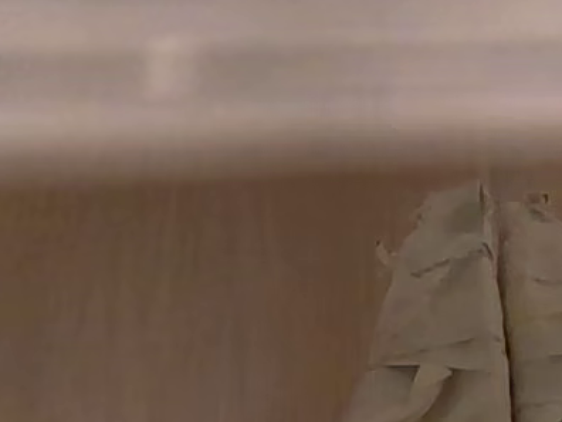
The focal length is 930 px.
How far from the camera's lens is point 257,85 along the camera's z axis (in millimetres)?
361

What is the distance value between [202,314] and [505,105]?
0.565 ft

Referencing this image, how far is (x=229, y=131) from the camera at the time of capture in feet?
1.197

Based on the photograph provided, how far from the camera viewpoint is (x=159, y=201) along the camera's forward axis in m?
0.431

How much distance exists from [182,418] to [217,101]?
16.7 cm

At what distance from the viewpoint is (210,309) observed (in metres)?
0.440

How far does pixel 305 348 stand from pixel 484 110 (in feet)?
0.489

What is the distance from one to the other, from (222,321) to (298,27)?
0.152m

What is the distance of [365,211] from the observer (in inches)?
17.17

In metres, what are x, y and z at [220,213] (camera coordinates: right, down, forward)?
(-0.026, 0.002, 0.433)

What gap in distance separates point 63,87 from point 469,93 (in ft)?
0.509

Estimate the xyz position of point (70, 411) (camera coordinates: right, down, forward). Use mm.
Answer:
(-98, 95, 445)

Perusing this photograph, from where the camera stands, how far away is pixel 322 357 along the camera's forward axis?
0.446m

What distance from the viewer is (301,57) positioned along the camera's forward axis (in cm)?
35.9

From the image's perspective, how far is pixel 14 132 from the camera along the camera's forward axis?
36.3 cm

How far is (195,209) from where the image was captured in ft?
1.417

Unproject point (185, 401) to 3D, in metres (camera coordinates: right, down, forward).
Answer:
(-0.044, 0.091, 0.446)
